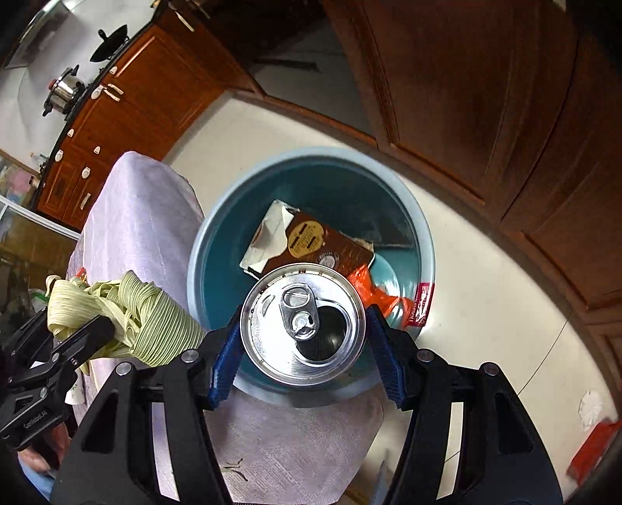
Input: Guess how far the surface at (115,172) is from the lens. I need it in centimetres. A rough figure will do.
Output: 37 cm
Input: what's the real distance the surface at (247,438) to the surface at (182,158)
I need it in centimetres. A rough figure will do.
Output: 142 cm
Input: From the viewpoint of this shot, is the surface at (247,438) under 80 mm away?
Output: No
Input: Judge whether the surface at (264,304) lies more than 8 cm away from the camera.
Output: Yes
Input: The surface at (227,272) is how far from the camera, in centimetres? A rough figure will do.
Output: 27 cm
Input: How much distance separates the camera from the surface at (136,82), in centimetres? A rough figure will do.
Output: 73 cm
